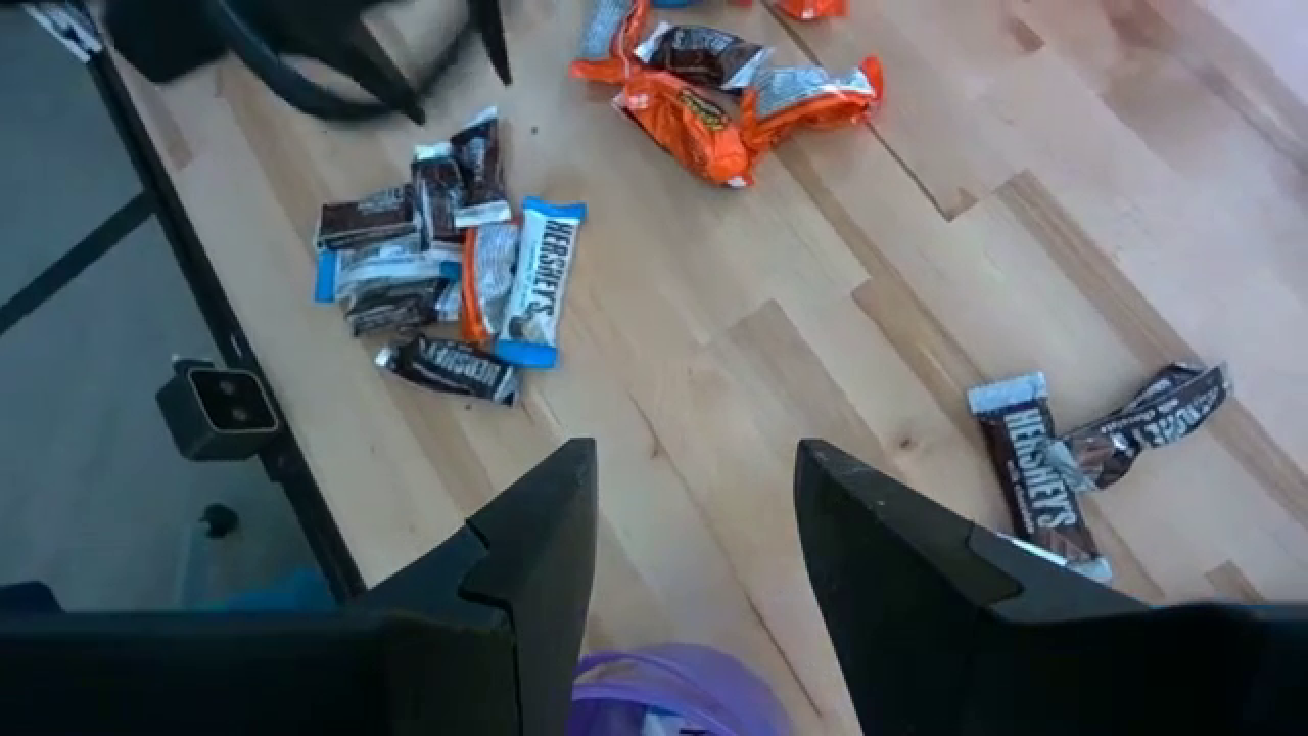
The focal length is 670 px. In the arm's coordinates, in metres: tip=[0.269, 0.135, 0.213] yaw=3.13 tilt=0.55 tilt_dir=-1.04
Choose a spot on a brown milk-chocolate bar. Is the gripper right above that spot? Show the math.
Brown milk-chocolate bar: at (1010, 401)
Where the gripper would land: (812, 450)
Error right in the image ≈ 0.087 m
Error up in the image ≈ 0.022 m
Image right, in the arm's axes = (cos(yaw), sin(yaw)) = (cos(3.13), sin(3.13)) = (-1.000, 0.012)
Image up, in the arm's axes = (-sin(yaw), cos(yaw)) = (-0.012, -1.000)
Move = error right · image right + error up · image up = 0.087 · (-1.000, 0.012) + 0.022 · (-0.012, -1.000) = (-0.087, -0.021) m
Goal = tip + move = (0.269, 0.135) + (-0.087, -0.021) = (0.182, 0.114) m
Length of the move = √((-0.087)² + (-0.021)²) = 0.089 m
Lined up (within 0.02 m)? 0.089 ≥ 0.02, so no
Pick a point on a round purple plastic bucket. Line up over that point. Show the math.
Round purple plastic bucket: at (716, 698)
Where the gripper would land: (812, 450)
Error right in the image ≈ -0.030 m
Error up in the image ≈ -0.088 m
Image right, in the arm's axes = (cos(yaw), sin(yaw)) = (cos(3.13), sin(3.13)) = (-1.000, 0.012)
Image up, in the arm's axes = (-sin(yaw), cos(yaw)) = (-0.012, -1.000)
Move = error right · image right + error up · image up = -0.030 · (-1.000, 0.012) + (-0.088) · (-0.012, -1.000) = (0.031, 0.088) m
Goal = tip + move = (0.269, 0.135) + (0.031, 0.088) = (0.300, 0.223) m
Length of the move = √(0.031² + 0.088²) = 0.093 m
Lined up to begin with (within 0.02 m)? 0.093 ≥ 0.02, so no
